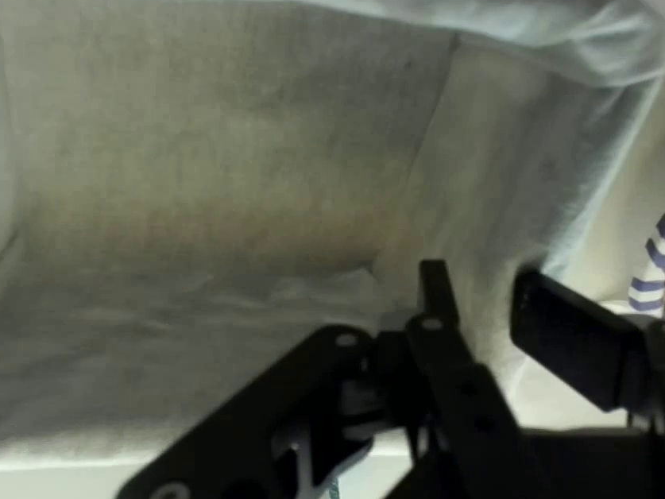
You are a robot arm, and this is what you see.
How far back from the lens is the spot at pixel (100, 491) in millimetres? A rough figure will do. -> 343
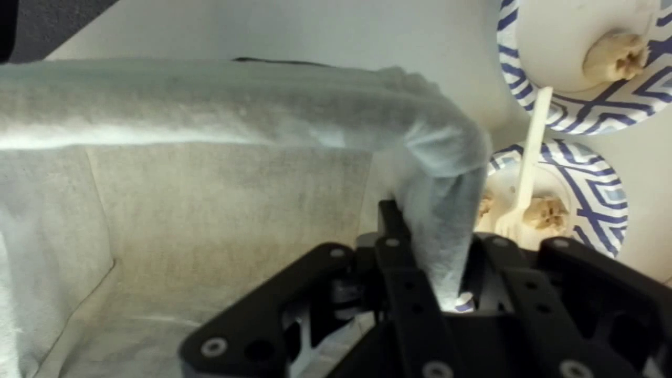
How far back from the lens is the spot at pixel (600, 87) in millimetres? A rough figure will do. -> 273
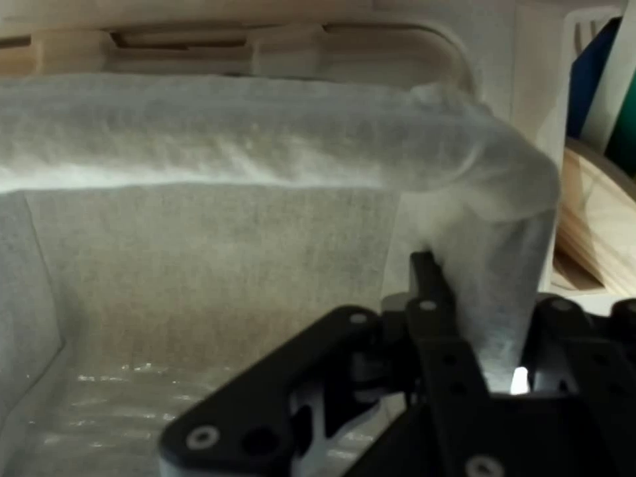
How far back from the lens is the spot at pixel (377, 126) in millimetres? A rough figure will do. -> 104
